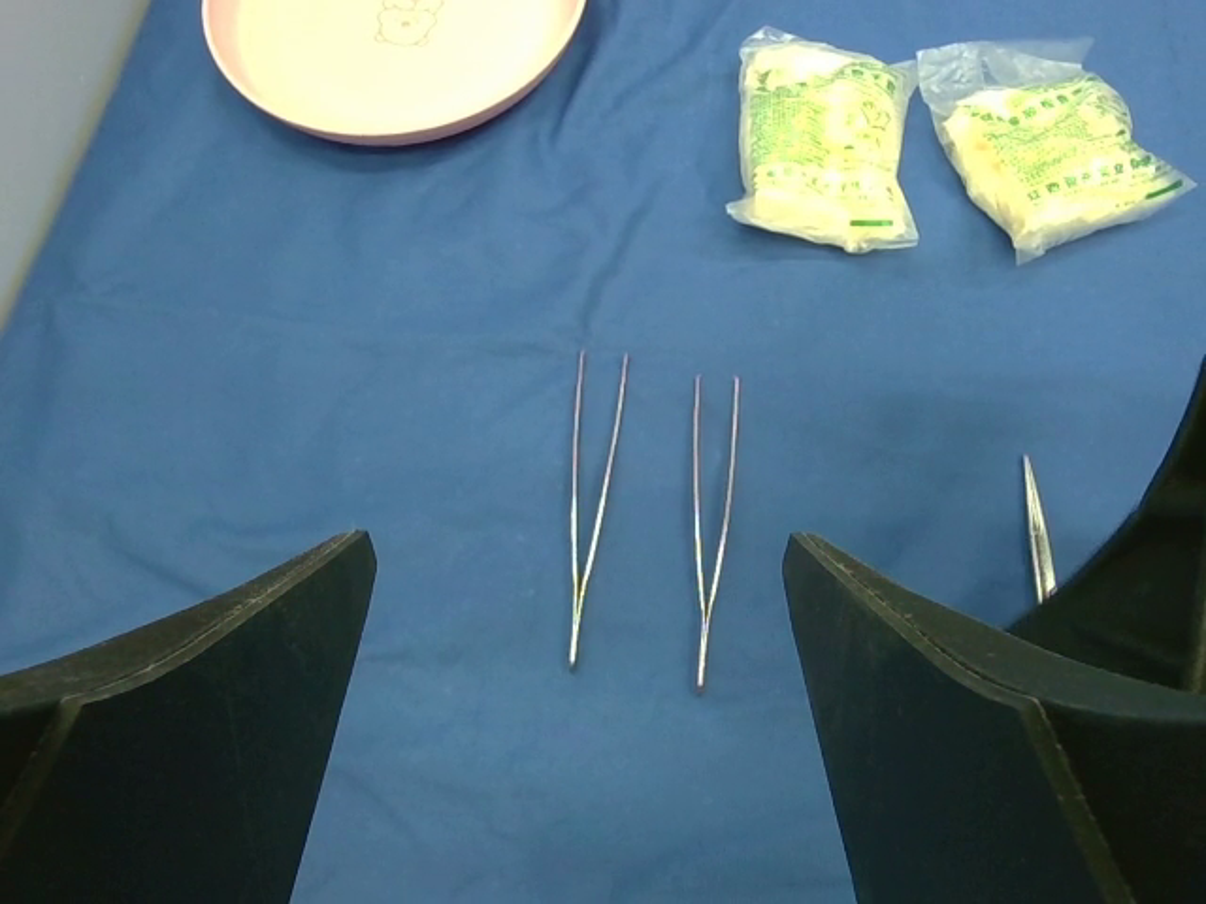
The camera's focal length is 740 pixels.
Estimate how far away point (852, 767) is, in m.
0.111
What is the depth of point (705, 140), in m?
0.369
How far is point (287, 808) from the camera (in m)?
0.111
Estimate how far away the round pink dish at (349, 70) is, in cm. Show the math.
Real span ≈ 16.7 cm
Edge pixels: (223, 72), (547, 72)
Apparent span = 547 − 223 = 324 px
Depth = focal length × real span / apparent span = 740 × 16.7 / 324 = 38.1 cm
